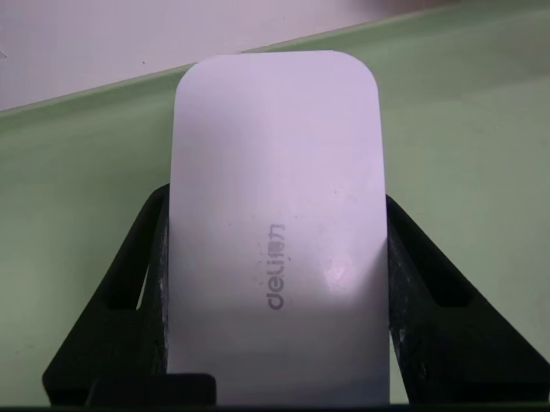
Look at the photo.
between the spot at pixel (502, 29) and the case near (276, 189) which is further from camera
=> the spot at pixel (502, 29)
between the spot at pixel (417, 73) and the spot at pixel (314, 115) which is further from camera
=> the spot at pixel (417, 73)
between the spot at pixel (94, 160) and the spot at pixel (270, 336) which is further from camera
=> the spot at pixel (94, 160)
between the spot at pixel (541, 44) and the spot at pixel (282, 146) which is further from camera
=> the spot at pixel (541, 44)
